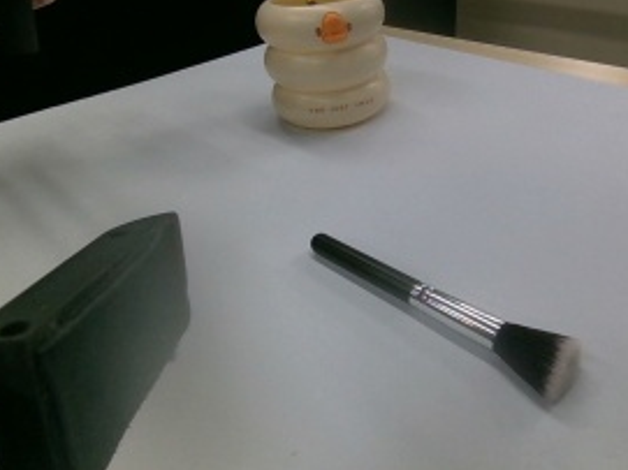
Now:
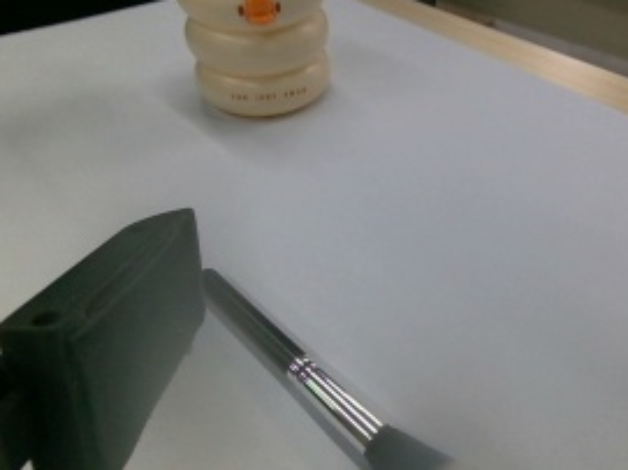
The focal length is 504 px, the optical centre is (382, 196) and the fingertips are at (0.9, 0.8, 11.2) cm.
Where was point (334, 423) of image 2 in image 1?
[459, 328]
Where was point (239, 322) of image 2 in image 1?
[356, 269]
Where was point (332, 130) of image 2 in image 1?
[399, 132]
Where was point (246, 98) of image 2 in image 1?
[323, 110]
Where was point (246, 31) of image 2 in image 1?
[321, 50]
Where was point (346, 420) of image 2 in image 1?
[470, 323]
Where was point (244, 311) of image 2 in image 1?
[361, 259]
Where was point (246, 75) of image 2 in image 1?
[321, 90]
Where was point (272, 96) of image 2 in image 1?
[345, 106]
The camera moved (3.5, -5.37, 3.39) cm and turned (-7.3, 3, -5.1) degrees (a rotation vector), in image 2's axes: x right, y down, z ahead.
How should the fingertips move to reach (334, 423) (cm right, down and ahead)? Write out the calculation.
In image 1: (459, 328)
Lens distortion: small
Corrected for the turn = (459, 328) rotated by (7.3, -3, 5.1) degrees = (422, 266)
Shift in y = 266 − 423 = -157 px
Pixels from centre = 266 − 196 = 70 px
Depth = (focal length × move down − pixels from centre × move ahead) ÷ shift = (504 × (-5.37) − 70 × 3.39) ÷ (-157) = (-2706.48 − 237.3) ÷ (-157) = -2943.78 ÷ (-157) = 18.8 cm
Right of the camera = (x − centre x) × depth ÷ focal length = (334 − 382) × 18.8 ÷ 504 = -1.8 cm
Down from the camera = (y − centre y) × depth ÷ focal length = (423 − 196) × 18.8 ÷ 504 = 8.5 cm
From the fingertips = (right, down, depth) − fingertips = (-1.8, 8.5, 18.8) − (0.9, 0.8, 11.2) = (-2.7, 7.7, 7.6) cm
Would the fingertips close on that exact spot? no
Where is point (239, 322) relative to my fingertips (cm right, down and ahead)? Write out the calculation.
In image 1: (356, 269)
Lens distortion: small
Corrected for the turn = (356, 269) rotated by (7.3, -3, 5.1) degrees = (326, 201)
Shift in y = 201 − 322 = -121 px
Pixels from centre = 201 − 196 = 5 px
Depth = (focal length × move down − pixels from centre × move ahead) ÷ shift = (504 × (-5.37) − 5 × 3.39) ÷ (-121) = (-2706.48 − 16.95) ÷ (-121) = -2723.43 ÷ (-121) = 22.5 cm
Right of the camera = (x − centre x) × depth ÷ focal length = (239 − 382) × 22.5 ÷ 504 = -6.4 cm
Down from the camera = (y − centre y) × depth ÷ focal length = (322 − 196) × 22.5 ÷ 504 = 5.6 cm
From the fingertips = (right, down, depth) − fingertips = (-6.4, 5.6, 22.5) − (0.9, 0.8, 11.2) = (-7.3, 4.8, 11.3) cm
Would the fingertips close on that exact spot? no
